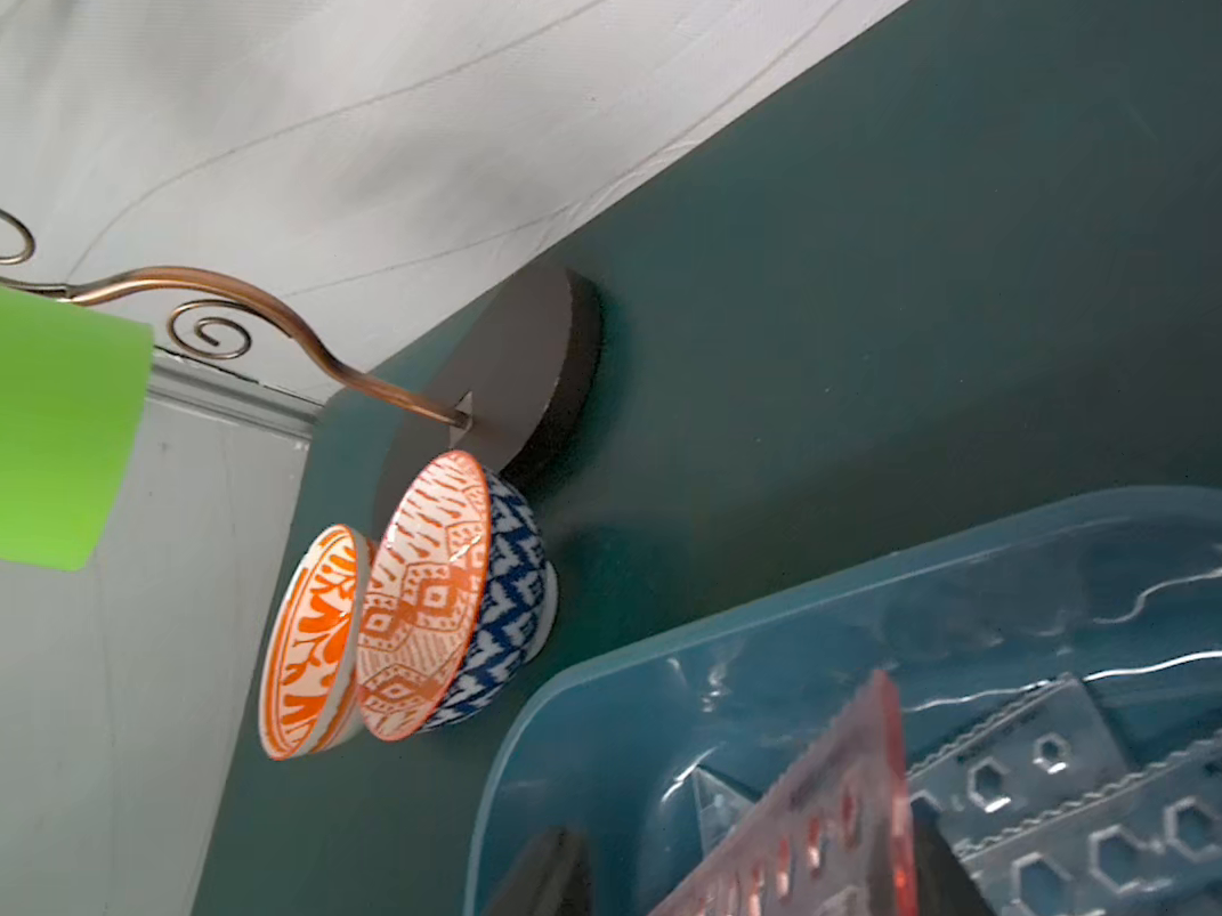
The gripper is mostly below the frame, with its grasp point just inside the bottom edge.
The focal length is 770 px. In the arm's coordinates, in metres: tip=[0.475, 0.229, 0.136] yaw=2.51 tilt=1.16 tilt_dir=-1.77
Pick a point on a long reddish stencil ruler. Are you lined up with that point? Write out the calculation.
Long reddish stencil ruler: pixel (763, 914)
Going straight down, the gripper lands at: (800, 896)
Offset right in the image ≈ -0.012 m
Offset up in the image ≈ -0.001 m
Image right, in the arm's axes = (cos(yaw), sin(yaw)) = (cos(2.51), sin(2.51)) = (-0.807, 0.590)
Image up, in the arm's axes = (-sin(yaw), cos(yaw)) = (-0.590, -0.807)
Move = offset right × image right + offset up × image up = -0.012 × (-0.807, 0.590) + (-0.001) × (-0.590, -0.807) = (0.010, -0.006) m
Goal = tip + move = (0.475, 0.229) + (0.010, -0.006) = (0.485, 0.223) m
Length of the move = √(0.010² + (-0.006)²) = 0.012 m
Lined up (within 0.02 m)? 0.012 < 0.02, so yes
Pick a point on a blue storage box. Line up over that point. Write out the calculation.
Blue storage box: pixel (664, 651)
Going straight down, the gripper lands at: (800, 896)
Offset right in the image ≈ -0.084 m
Offset up in the image ≈ 0.059 m
Image right, in the arm's axes = (cos(yaw), sin(yaw)) = (cos(2.51), sin(2.51)) = (-0.807, 0.590)
Image up, in the arm's axes = (-sin(yaw), cos(yaw)) = (-0.590, -0.807)
Move = offset right × image right + offset up × image up = -0.084 × (-0.807, 0.590) + 0.059 × (-0.590, -0.807) = (0.033, -0.097) m
Goal = tip + move = (0.475, 0.229) + (0.033, -0.097) = (0.508, 0.132) m
Length of the move = √(0.033² + (-0.097)²) = 0.102 m
Lined up already (within 0.02 m)? 0.102 ≥ 0.02, so no
